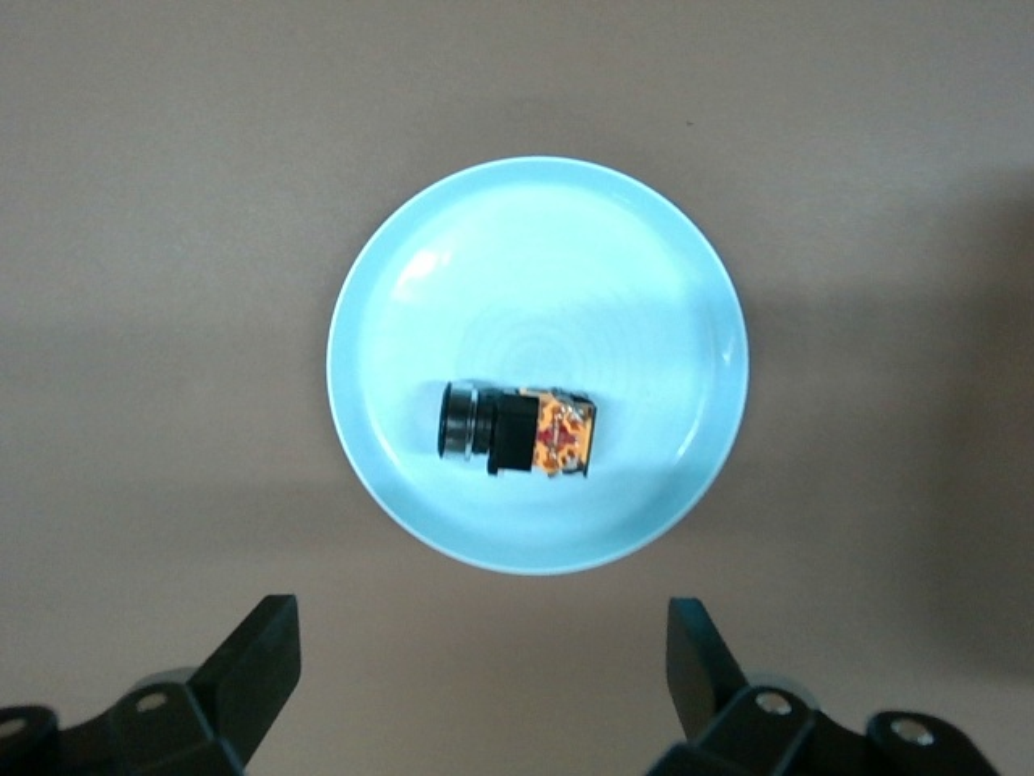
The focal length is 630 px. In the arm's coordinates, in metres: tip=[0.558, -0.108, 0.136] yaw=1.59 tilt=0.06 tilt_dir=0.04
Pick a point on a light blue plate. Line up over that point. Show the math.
Light blue plate: pixel (537, 270)
Going straight down, the gripper lands at: (500, 483)
Gap right in the image ≈ 0.019 m
Gap up in the image ≈ 0.100 m
Image right, in the arm's axes = (cos(yaw), sin(yaw)) = (cos(1.59), sin(1.59)) = (-0.019, 1.000)
Image up, in the arm's axes = (-sin(yaw), cos(yaw)) = (-1.000, -0.019)
Move = gap right × image right + gap up × image up = 0.019 × (-0.019, 1.000) + 0.100 × (-1.000, -0.019) = (-0.100, 0.017) m
Goal = tip + move = (0.558, -0.108) + (-0.100, 0.017) = (0.458, -0.091) m
Length of the move = √((-0.100)² + 0.017²) = 0.101 m
Lined up before moving (within 0.02 m)? 0.101 ≥ 0.02, so no
